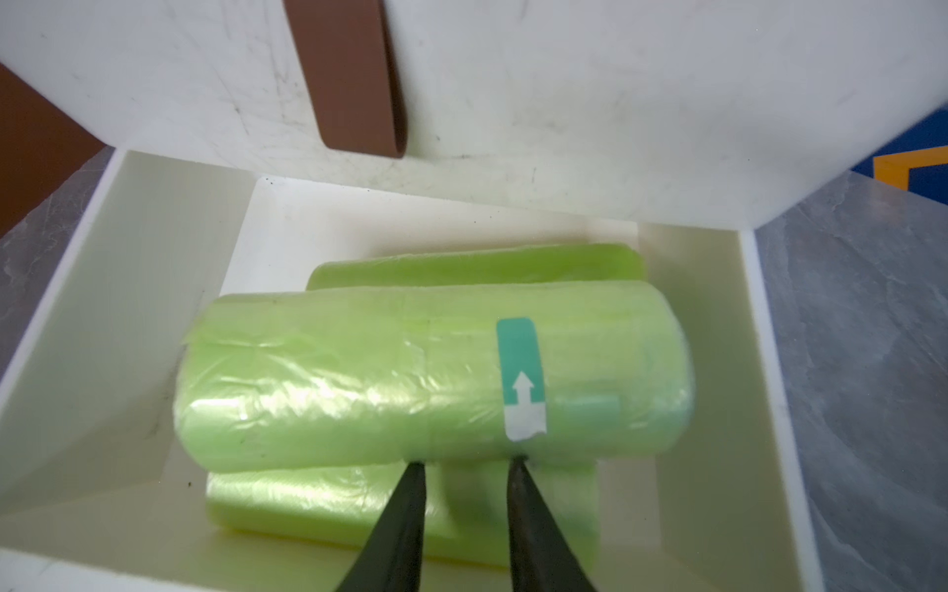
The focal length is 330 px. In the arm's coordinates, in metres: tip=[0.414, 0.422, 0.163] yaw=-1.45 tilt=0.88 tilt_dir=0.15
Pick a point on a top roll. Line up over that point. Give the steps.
Top roll: at (410, 380)
Going straight down, the gripper lands at: (466, 478)
Gap right in the image ≈ -0.014 m
Gap up in the image ≈ 0.023 m
Image right, in the arm's axes = (cos(yaw), sin(yaw)) = (cos(-1.45), sin(-1.45)) = (0.121, -0.993)
Image up, in the arm's axes = (-sin(yaw), cos(yaw)) = (0.993, 0.121)
Move = gap right × image right + gap up × image up = -0.014 × (0.121, -0.993) + 0.023 × (0.993, 0.121) = (0.021, 0.017) m
New position = tip + move = (0.414, 0.422) + (0.021, 0.017) = (0.435, 0.439) m
Distance to move = √(0.021² + 0.017²) = 0.027 m
Lined up before moving (within 0.02 m)? 0.027 ≥ 0.02, so no
